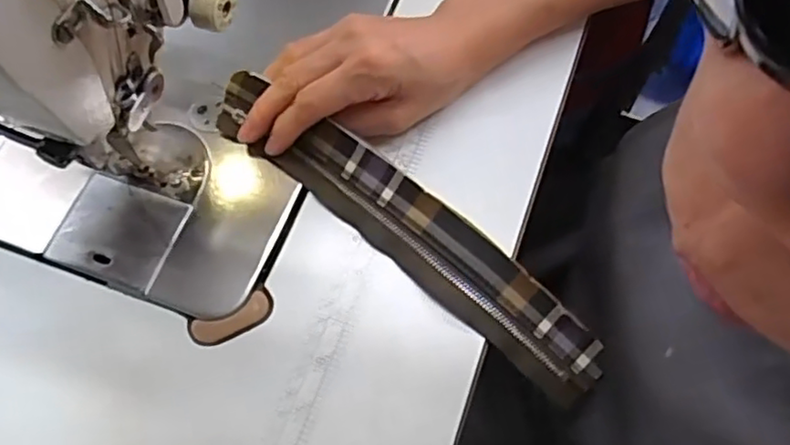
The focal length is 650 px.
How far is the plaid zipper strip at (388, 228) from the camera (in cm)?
35.4
